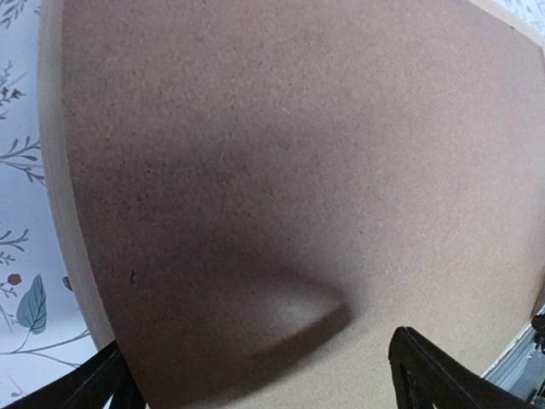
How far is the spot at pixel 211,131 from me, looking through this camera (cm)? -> 10.9cm
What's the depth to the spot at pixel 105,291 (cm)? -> 9.7cm
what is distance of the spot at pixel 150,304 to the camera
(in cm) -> 10.4cm
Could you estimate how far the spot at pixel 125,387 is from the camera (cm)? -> 7.5cm
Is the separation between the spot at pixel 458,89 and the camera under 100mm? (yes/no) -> No
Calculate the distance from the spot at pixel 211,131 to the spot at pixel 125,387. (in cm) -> 9.9cm
